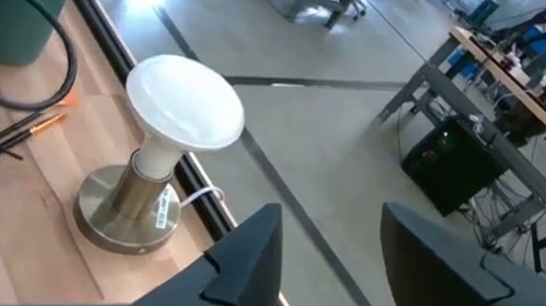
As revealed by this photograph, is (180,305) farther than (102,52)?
No

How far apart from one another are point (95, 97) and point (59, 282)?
23.8 cm

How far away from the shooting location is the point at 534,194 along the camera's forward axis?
2358mm

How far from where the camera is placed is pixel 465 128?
7.846 feet

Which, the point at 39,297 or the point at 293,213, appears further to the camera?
the point at 293,213

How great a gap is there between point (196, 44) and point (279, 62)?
2.077 feet

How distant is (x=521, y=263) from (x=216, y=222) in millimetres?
2814

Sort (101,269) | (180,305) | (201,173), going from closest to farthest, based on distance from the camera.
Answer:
(180,305) → (101,269) → (201,173)

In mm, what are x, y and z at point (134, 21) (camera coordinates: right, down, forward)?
(-743, -709, 2240)

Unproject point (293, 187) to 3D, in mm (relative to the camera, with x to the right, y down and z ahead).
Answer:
(105, 167, 1981)

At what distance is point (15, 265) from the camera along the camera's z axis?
336 millimetres

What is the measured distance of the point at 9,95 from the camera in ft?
1.445

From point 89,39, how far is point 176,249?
0.329 m

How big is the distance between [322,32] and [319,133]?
5.036ft

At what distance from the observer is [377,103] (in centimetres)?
321.2

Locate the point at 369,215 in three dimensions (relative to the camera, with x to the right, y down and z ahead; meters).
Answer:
(0.520, 0.336, 2.136)

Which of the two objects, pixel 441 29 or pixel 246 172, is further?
pixel 441 29

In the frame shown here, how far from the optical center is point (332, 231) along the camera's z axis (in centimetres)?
190.2

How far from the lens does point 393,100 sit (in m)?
2.934

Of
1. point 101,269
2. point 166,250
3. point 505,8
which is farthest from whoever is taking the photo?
point 505,8

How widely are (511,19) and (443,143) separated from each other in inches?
103.87

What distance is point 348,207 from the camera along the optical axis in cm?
209.7

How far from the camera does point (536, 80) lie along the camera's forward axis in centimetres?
242.2
